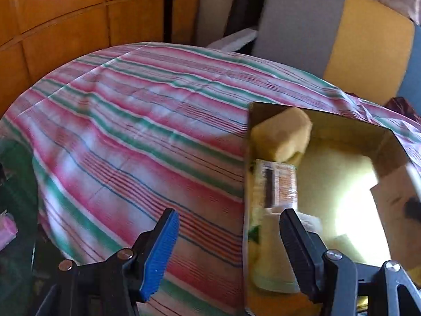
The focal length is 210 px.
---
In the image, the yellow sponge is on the right.
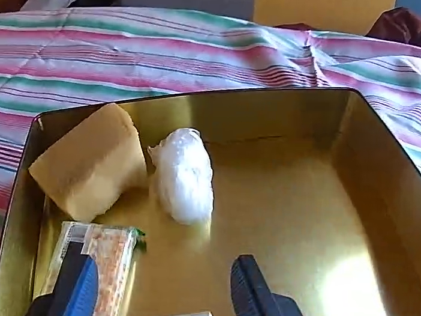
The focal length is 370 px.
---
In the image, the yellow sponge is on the left.
